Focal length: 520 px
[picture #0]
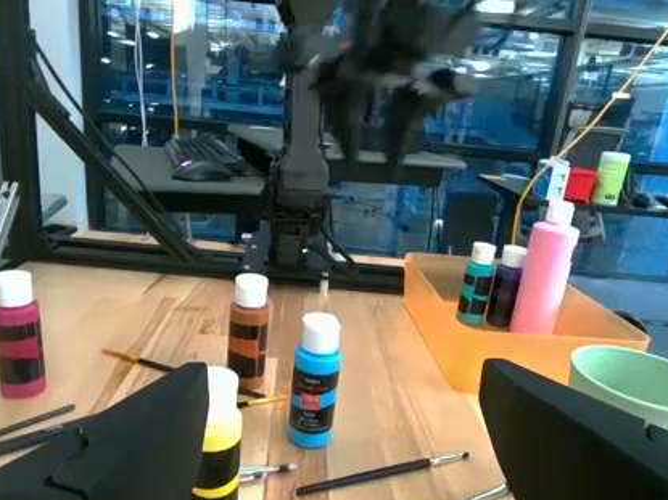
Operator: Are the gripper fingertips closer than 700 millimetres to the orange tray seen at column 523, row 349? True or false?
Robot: True
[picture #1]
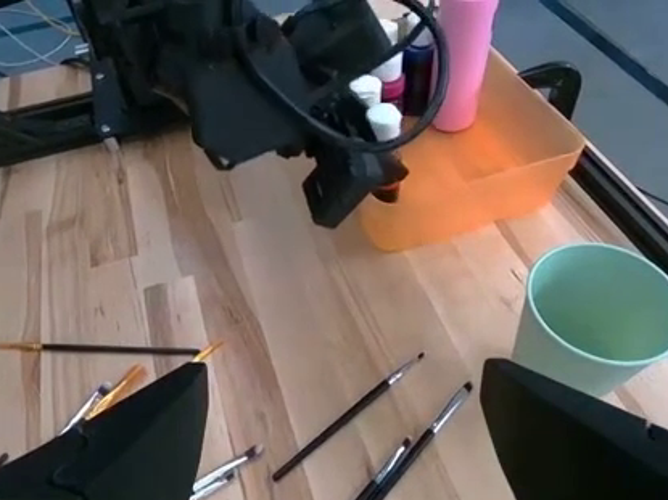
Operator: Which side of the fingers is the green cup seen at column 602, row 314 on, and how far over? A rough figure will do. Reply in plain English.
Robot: For the green cup seen at column 602, row 314: 180 millimetres to the right.
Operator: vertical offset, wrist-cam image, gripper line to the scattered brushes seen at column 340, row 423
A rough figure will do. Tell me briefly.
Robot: Approximately 160 millimetres down.
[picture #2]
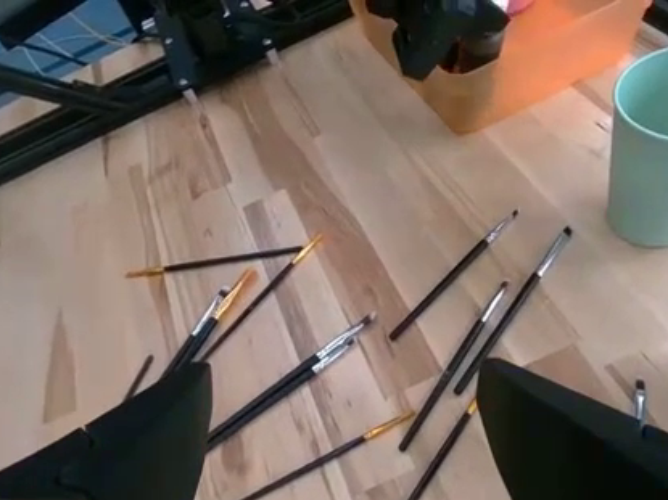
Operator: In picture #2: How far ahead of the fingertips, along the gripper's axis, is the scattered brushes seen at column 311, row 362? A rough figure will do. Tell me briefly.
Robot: Close to 239 millimetres.
